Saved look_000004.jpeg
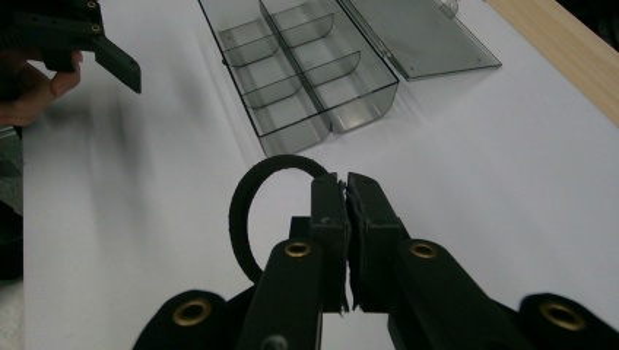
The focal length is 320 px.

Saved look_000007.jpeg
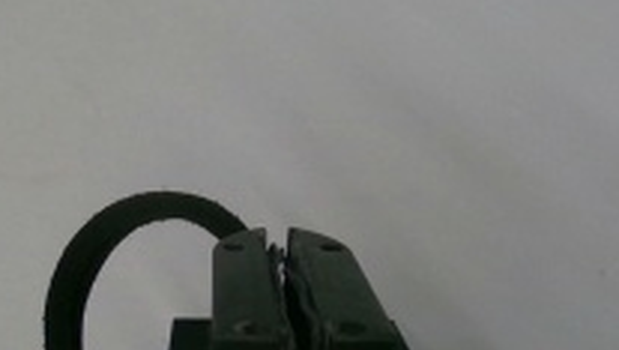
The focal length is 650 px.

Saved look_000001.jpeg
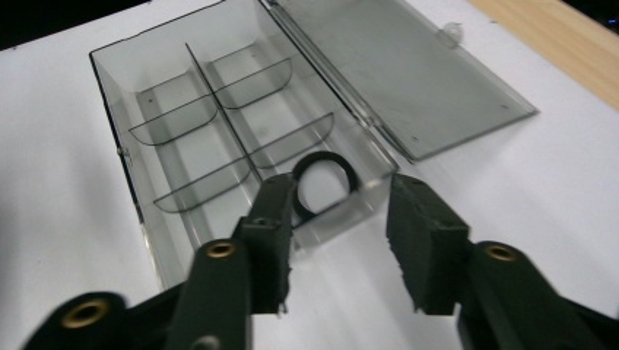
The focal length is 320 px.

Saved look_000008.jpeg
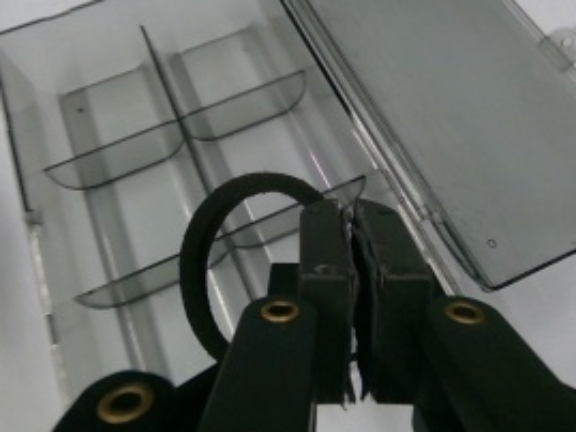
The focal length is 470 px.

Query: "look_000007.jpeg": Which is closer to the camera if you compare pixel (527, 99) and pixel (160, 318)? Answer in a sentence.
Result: Pixel (160, 318) is closer.
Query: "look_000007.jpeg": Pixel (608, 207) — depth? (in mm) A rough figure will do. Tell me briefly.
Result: Approximately 181 mm.
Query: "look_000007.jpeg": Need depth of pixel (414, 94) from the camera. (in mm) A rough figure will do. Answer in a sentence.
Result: The depth is 201 mm.
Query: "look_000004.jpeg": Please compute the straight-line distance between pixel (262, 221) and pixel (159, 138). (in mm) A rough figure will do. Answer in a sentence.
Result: My estimate is 134 mm.
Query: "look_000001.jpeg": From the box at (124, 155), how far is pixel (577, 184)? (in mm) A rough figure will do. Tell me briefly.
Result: Roughly 269 mm.
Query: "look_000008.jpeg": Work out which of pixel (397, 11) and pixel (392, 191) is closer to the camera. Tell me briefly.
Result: pixel (392, 191)
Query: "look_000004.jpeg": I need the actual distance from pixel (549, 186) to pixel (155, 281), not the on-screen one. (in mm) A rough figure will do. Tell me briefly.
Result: About 323 mm apart.
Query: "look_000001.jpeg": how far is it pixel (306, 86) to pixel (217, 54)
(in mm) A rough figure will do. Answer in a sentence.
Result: That's roughly 91 mm.
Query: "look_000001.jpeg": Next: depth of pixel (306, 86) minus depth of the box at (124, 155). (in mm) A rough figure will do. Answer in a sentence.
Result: Pixel (306, 86) is 54 mm farther back.
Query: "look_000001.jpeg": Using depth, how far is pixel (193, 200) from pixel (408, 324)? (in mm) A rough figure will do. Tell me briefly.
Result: Looks like 143 mm.
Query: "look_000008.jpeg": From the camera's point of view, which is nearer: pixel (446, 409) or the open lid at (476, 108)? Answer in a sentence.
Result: It's pixel (446, 409).
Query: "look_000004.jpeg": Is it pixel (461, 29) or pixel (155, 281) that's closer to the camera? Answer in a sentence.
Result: Pretty sure it's pixel (155, 281).
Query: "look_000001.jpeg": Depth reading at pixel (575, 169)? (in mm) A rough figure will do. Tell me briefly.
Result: Estimated at 197 mm.
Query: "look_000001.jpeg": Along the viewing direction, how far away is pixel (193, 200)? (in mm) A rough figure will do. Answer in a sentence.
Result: Its depth is about 199 mm.
